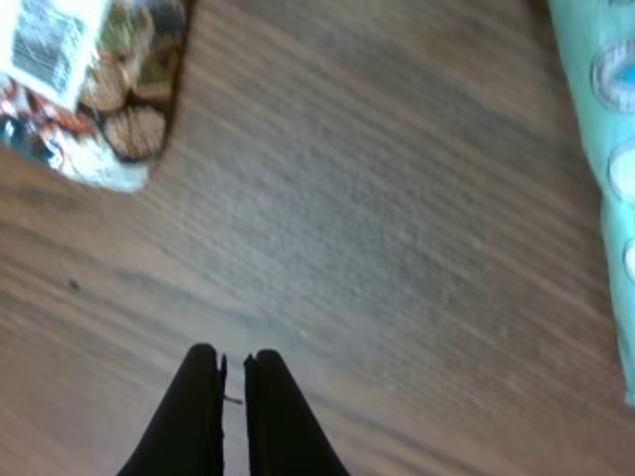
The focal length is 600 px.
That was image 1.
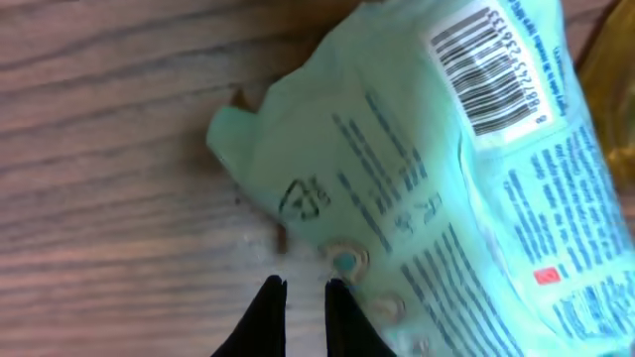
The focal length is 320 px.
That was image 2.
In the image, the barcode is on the right.
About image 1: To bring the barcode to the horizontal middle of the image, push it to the right.
